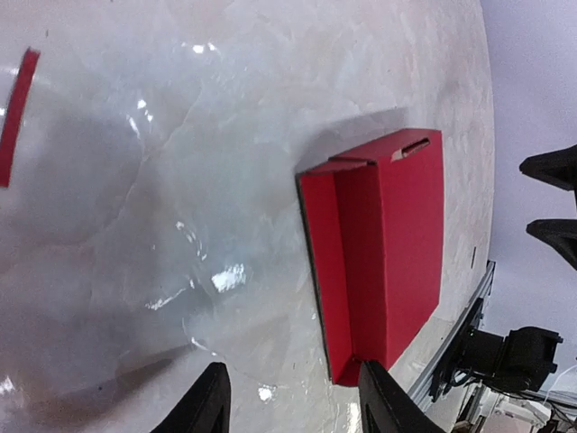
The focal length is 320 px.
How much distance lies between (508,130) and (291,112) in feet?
1.588

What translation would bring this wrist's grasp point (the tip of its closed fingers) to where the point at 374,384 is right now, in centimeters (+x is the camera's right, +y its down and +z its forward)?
(2.2, -0.5, -1.7)

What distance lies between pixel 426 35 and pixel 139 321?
258 mm

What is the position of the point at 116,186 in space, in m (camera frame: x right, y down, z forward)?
(-0.048, -0.009, 0.080)

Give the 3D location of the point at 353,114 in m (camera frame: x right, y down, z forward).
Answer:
(0.032, -0.050, 0.149)

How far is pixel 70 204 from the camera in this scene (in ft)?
0.234

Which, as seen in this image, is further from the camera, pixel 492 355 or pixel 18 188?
pixel 492 355

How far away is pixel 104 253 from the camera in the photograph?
80 millimetres

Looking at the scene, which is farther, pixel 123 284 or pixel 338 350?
pixel 338 350

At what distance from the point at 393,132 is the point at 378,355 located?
130mm

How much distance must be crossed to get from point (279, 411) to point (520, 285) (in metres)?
0.599

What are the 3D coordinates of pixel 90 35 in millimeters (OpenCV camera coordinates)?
(-55, -50, 66)

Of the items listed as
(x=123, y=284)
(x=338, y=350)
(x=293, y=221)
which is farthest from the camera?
(x=338, y=350)

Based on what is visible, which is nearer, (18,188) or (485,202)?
(18,188)

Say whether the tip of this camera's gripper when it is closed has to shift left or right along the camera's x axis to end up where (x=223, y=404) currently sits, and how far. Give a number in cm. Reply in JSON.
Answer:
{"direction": "left", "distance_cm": 2.1}

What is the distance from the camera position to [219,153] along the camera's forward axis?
102 mm

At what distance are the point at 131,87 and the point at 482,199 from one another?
0.433m

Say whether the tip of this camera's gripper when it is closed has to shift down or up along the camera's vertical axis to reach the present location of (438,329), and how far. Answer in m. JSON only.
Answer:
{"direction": "down", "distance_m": 0.076}

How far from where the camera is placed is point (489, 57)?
0.393 metres

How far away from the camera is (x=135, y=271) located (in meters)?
0.087

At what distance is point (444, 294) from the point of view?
30.4cm

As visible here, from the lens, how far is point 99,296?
0.261 ft

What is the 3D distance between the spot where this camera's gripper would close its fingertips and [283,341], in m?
0.044

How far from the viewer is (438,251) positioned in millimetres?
191

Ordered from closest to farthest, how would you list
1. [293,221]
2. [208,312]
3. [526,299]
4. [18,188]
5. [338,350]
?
[18,188] → [208,312] → [293,221] → [338,350] → [526,299]

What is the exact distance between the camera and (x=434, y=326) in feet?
0.982

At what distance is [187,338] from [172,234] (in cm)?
3.8
